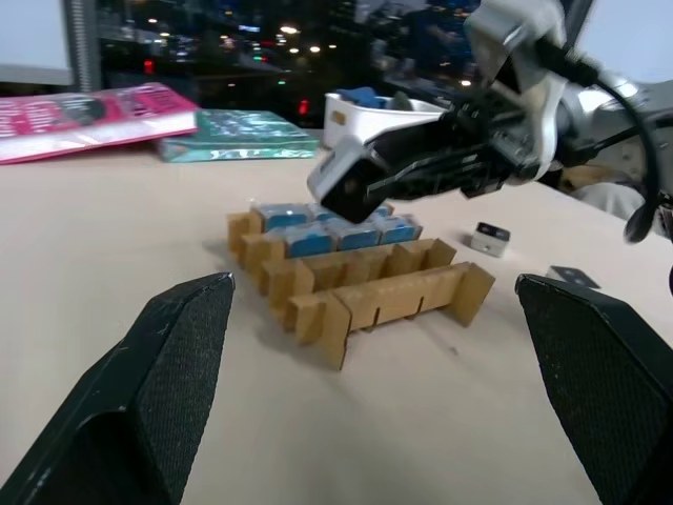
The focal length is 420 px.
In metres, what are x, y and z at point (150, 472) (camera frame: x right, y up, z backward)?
(-0.028, -0.032, -0.062)

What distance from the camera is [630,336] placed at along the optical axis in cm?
6.8

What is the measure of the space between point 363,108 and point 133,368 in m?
0.675

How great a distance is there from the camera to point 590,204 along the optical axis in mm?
832

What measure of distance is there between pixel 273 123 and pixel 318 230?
42.4cm

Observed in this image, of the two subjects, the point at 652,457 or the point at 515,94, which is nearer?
the point at 652,457

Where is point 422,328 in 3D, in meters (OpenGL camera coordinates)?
(0.069, -0.057, -0.331)

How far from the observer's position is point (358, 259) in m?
0.338

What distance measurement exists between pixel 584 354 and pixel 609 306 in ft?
0.033

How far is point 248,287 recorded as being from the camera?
33.5 cm

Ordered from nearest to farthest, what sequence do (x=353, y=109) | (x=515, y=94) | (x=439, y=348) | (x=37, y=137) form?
(x=515, y=94) < (x=439, y=348) < (x=37, y=137) < (x=353, y=109)

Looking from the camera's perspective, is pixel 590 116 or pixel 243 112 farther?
pixel 243 112

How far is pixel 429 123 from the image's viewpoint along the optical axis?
255mm

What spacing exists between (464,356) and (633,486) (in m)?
0.254

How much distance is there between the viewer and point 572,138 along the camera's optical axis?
0.886ft

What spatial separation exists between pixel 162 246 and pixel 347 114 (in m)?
0.447

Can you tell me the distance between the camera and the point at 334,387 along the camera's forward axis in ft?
0.843

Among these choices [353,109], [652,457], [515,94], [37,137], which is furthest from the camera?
[353,109]

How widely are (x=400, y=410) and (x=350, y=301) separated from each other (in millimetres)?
77

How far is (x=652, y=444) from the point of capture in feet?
0.199

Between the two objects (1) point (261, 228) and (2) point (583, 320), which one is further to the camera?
(1) point (261, 228)

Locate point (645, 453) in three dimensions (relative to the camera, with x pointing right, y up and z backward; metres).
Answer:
(0.047, -0.030, -0.062)

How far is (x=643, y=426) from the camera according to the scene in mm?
62
